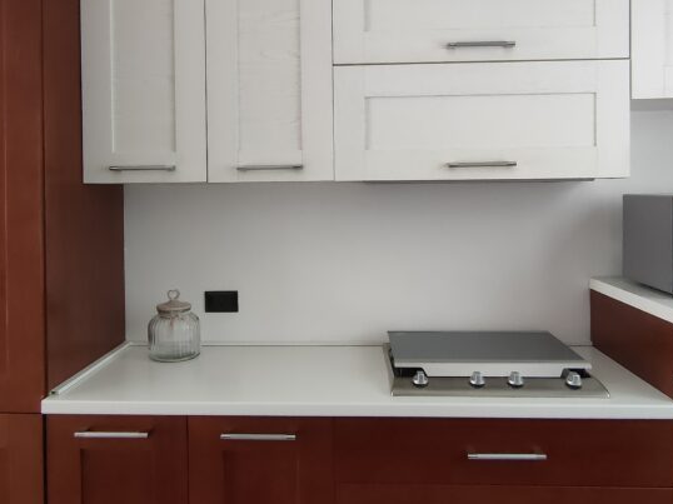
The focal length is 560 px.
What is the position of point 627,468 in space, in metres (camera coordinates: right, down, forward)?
(0.73, 0.54, 1.49)

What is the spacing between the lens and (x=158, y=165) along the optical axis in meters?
1.67

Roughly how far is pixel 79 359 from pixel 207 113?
832 mm

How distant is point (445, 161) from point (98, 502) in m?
1.33

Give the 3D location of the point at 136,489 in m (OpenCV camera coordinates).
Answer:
(-0.53, 0.62, 1.55)

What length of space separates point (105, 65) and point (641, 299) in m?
1.71

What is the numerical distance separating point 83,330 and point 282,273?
0.67 m

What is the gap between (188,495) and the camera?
1543 mm

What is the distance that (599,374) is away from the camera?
67.6 inches

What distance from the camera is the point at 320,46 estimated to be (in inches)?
63.2

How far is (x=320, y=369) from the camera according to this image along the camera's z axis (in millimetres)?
1770

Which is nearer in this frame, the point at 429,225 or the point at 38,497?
the point at 38,497

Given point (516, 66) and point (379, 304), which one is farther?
point (379, 304)

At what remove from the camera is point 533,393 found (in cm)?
154

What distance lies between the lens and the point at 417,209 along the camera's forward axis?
1.99m

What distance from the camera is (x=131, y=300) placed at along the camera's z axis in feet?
6.76

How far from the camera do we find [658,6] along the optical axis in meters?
1.56

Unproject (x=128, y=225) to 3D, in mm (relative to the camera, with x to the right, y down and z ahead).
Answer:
(-757, -105, 2028)

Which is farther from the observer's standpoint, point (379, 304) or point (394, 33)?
point (379, 304)

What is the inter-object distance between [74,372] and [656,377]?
165 cm

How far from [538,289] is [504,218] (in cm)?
28
